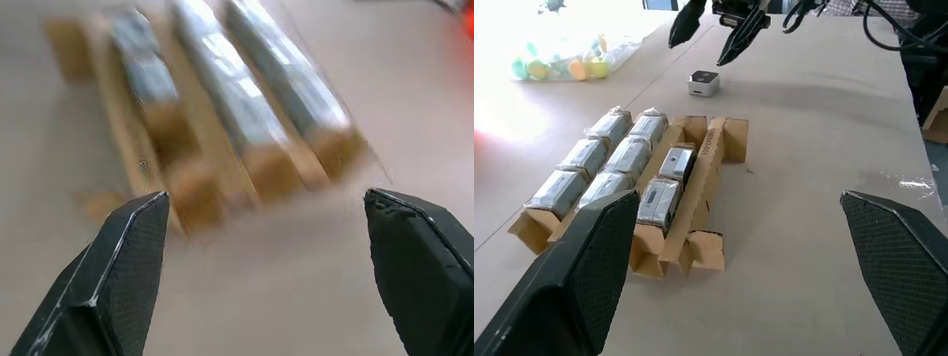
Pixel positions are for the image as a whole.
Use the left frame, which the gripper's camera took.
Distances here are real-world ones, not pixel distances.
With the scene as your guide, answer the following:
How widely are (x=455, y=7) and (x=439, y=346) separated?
1.509 feet

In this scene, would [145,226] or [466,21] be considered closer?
[145,226]

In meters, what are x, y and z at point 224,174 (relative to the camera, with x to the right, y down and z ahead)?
(-0.007, -0.002, 0.180)

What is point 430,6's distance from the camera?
0.38m

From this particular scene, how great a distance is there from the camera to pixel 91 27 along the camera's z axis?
0.22 m

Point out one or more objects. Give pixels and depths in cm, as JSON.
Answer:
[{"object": "tray", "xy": [197, 128], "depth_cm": 19.3}]

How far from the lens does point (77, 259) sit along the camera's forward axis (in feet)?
0.21

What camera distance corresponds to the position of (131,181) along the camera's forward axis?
16.7 cm

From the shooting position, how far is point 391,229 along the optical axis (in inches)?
3.23

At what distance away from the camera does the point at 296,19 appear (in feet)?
1.07

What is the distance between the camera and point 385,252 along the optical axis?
0.09 metres

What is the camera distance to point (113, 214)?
0.08m

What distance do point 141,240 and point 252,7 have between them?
0.24 m

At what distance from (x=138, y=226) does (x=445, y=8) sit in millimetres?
464

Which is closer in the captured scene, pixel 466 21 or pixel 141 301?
pixel 141 301

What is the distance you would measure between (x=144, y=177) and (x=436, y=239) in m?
0.14

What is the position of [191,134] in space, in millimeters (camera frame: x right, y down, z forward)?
(-27, -26, 191)

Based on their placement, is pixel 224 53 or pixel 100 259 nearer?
pixel 100 259
